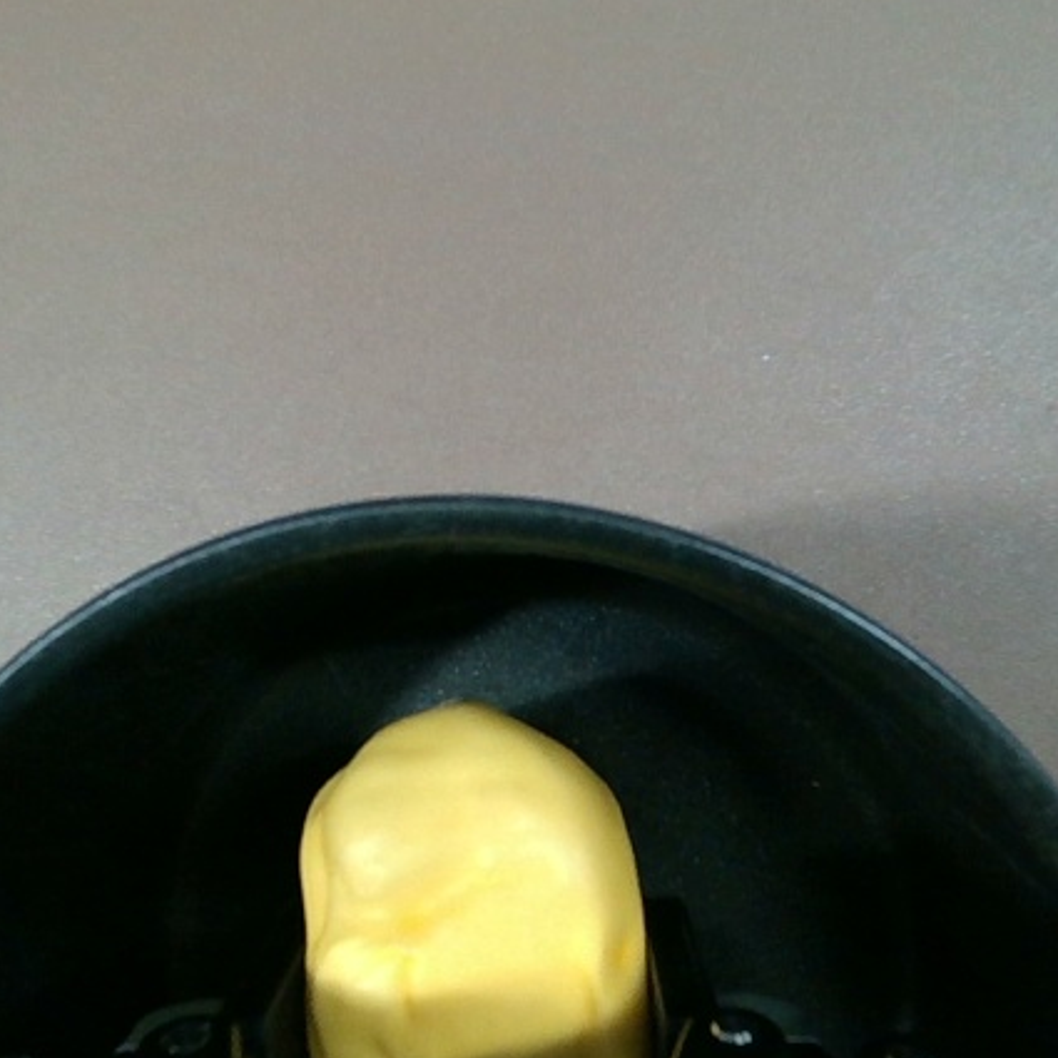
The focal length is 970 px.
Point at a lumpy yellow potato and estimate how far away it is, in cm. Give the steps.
Pixel: (469, 875)
Endpoints: (306, 951), (642, 943)
Size in the image = √((642 − 306)² + (951 − 943)²) = 336 px
True size ≈ 4.4 cm
Distance = focal length × true size / size in the image = 970 × 4.4 / 336 = 12.7 cm
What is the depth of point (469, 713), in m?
0.139
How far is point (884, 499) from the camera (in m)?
0.188
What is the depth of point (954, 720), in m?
0.108
